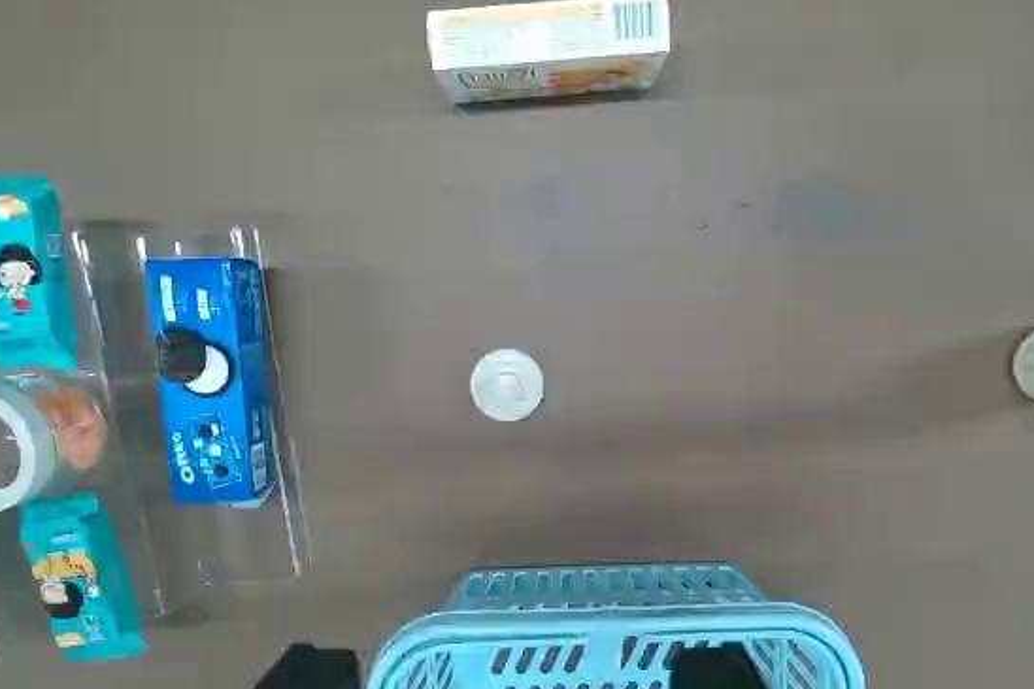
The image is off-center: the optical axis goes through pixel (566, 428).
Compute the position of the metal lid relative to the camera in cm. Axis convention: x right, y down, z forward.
(-4.9, -3.4, 60.5)

